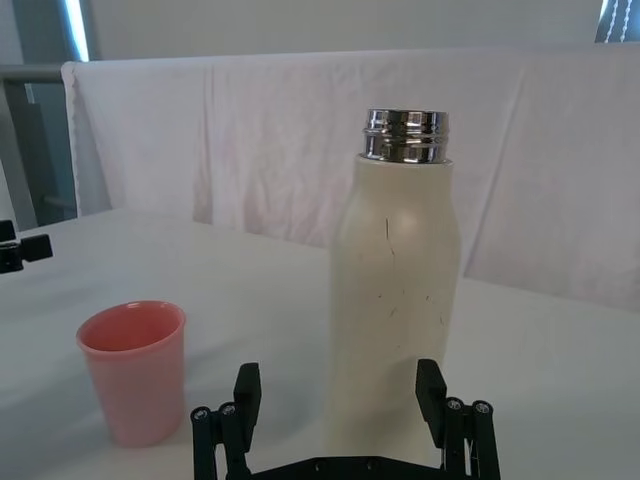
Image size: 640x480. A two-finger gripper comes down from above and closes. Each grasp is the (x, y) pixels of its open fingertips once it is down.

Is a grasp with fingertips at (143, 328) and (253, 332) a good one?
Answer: No

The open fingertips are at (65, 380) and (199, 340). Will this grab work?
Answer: Yes

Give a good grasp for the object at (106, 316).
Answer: [[64, 379], [203, 345]]

